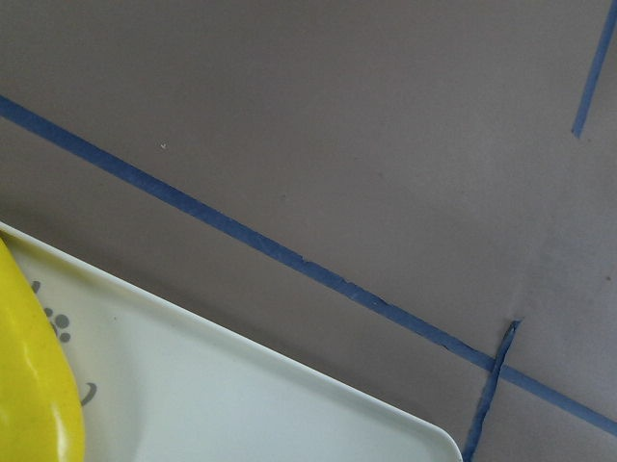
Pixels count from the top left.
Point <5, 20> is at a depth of 245 mm.
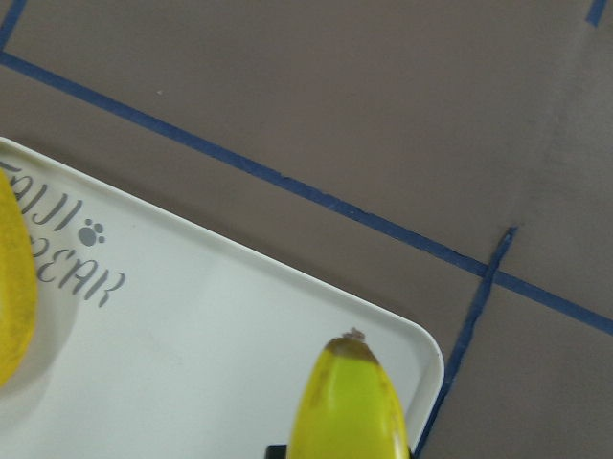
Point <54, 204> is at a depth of 328 mm.
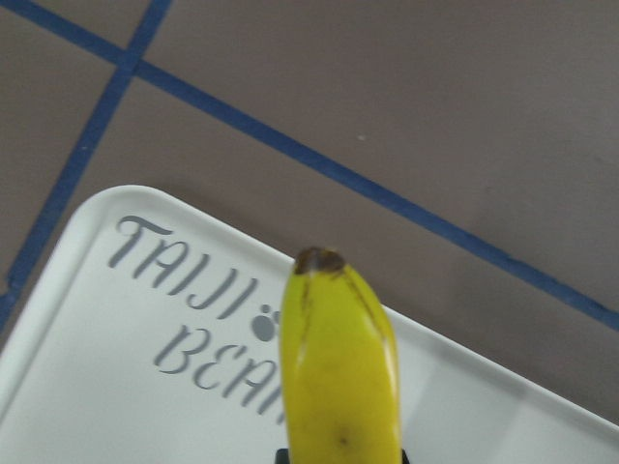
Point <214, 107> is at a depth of 244 mm.
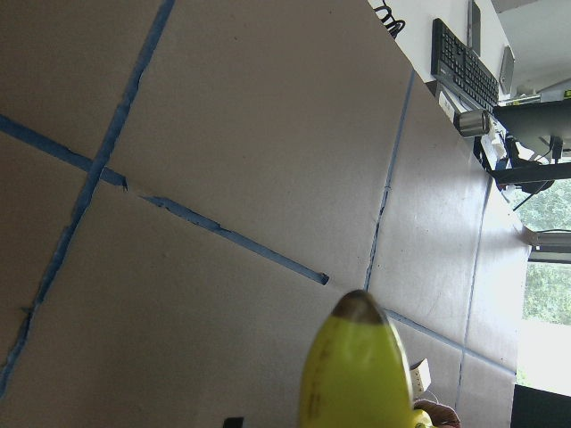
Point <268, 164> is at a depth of 447 mm.
